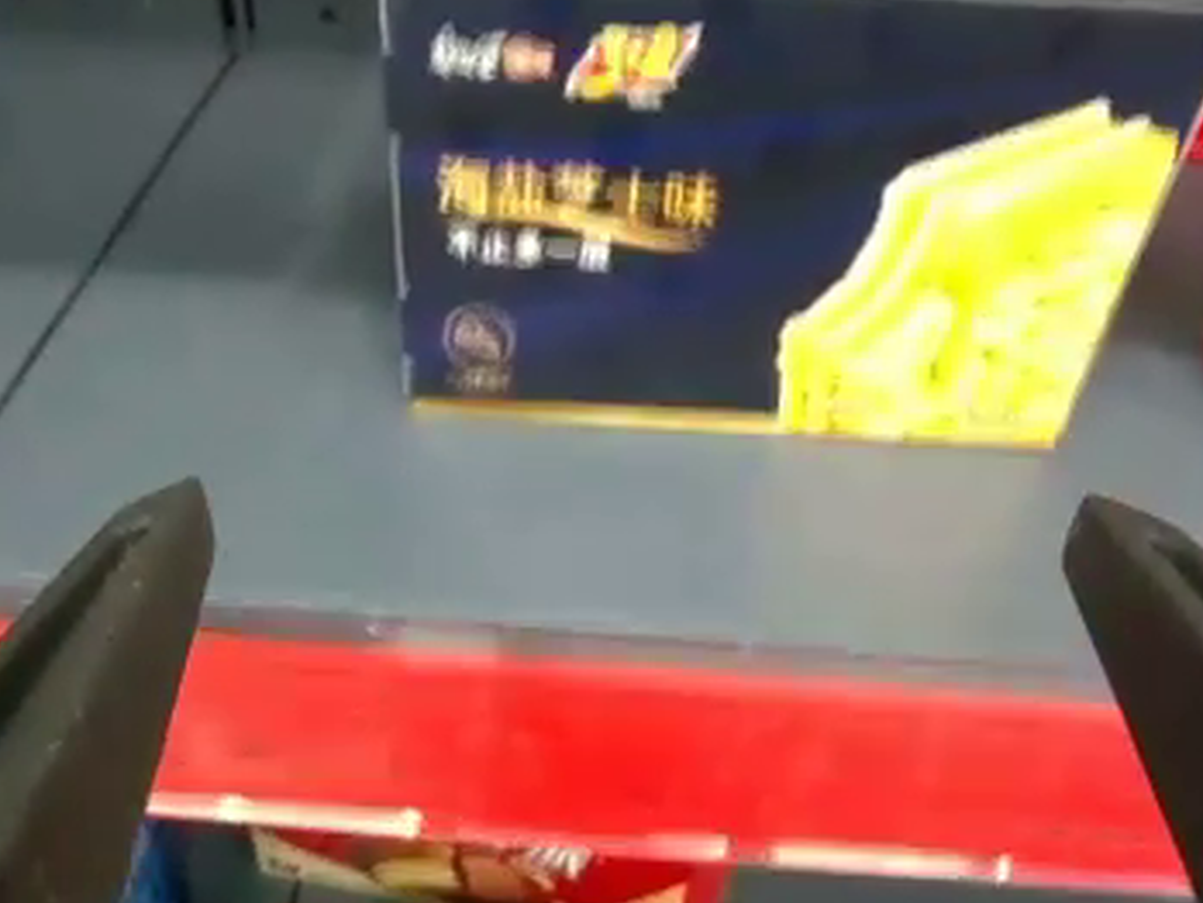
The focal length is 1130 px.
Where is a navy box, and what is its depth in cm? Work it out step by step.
Location: (791, 160)
Edge pixels: (398, 191), (1163, 191)
Size in pixels = 1163 - 398 = 765 px
Real size ≈ 15.8 cm
Depth = focal length * real size / size in pixels = 1130 * 15.8 / 765 = 23.3 cm
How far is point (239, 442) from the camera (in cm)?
27.1
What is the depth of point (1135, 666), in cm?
10.8
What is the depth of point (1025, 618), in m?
0.238
